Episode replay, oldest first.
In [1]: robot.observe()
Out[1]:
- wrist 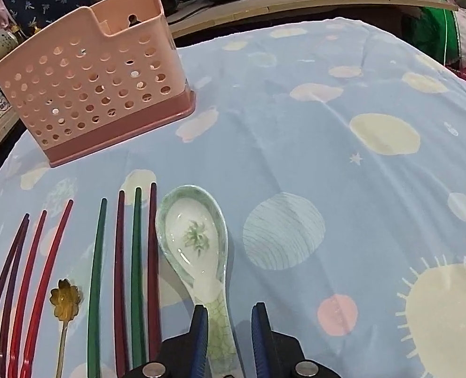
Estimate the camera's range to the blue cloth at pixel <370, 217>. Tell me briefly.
Depth: 148 millimetres.

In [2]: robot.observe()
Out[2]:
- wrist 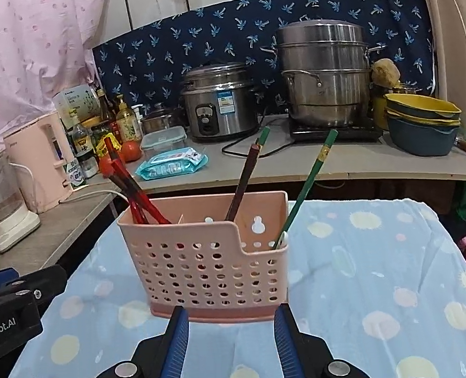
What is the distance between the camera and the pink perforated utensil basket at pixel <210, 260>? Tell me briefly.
Approximately 302 millimetres.

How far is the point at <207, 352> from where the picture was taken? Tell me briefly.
298 millimetres, roughly.

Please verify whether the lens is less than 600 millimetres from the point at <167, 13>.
No

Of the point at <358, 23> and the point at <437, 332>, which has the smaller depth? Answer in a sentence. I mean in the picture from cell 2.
The point at <437, 332> is nearer.

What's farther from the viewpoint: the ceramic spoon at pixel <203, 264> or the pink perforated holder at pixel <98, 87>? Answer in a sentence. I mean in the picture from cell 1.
The farther one is the pink perforated holder.

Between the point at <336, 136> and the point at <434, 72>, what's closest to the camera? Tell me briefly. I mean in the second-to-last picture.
The point at <336, 136>, I think.

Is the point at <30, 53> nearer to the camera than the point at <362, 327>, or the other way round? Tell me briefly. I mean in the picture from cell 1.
The point at <362, 327>, I think.

